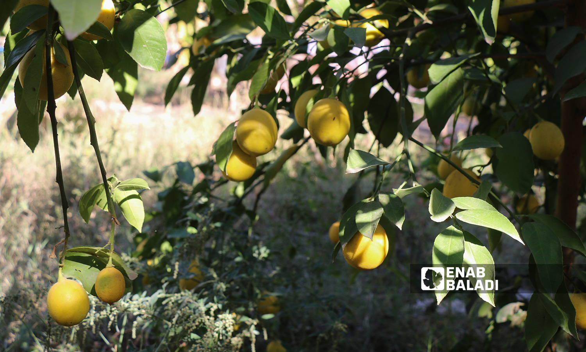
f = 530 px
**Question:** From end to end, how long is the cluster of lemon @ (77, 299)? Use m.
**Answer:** 0.111 metres or so.

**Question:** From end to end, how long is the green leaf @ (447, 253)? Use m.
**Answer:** 0.100 metres or so.

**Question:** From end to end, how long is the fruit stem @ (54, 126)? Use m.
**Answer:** 0.337 metres or so.

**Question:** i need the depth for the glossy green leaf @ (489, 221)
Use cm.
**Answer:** It's roughly 65.6 centimetres from the lens.

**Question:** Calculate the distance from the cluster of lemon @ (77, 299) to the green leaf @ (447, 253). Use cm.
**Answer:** Somewhere around 49.2 centimetres.

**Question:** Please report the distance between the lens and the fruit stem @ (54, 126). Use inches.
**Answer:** About 27.6 inches.

